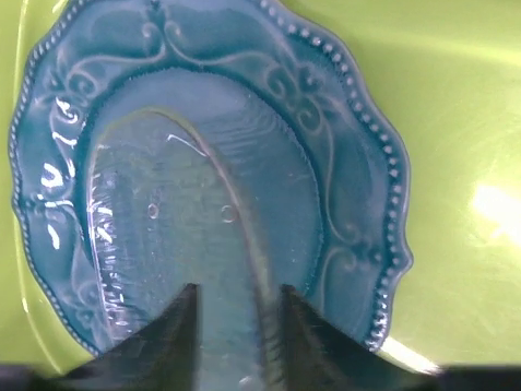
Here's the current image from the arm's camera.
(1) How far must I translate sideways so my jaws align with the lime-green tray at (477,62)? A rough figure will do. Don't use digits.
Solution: right: eight centimetres
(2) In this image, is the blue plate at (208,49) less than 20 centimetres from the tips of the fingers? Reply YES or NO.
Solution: YES
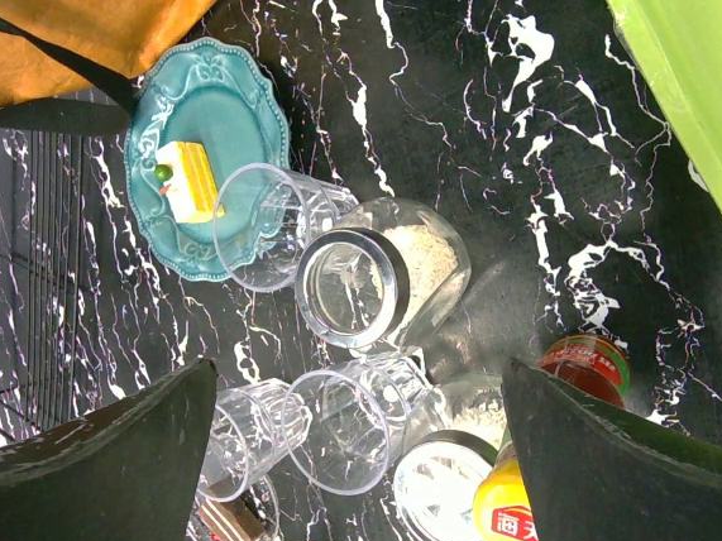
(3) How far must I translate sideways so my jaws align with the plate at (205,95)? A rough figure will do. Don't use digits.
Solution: left: fourteen centimetres
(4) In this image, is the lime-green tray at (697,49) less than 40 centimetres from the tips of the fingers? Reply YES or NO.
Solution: YES
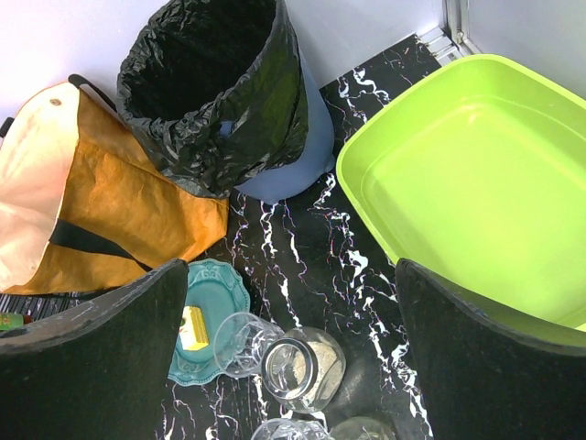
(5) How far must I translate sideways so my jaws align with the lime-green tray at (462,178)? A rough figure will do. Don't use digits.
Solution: right: twenty-four centimetres
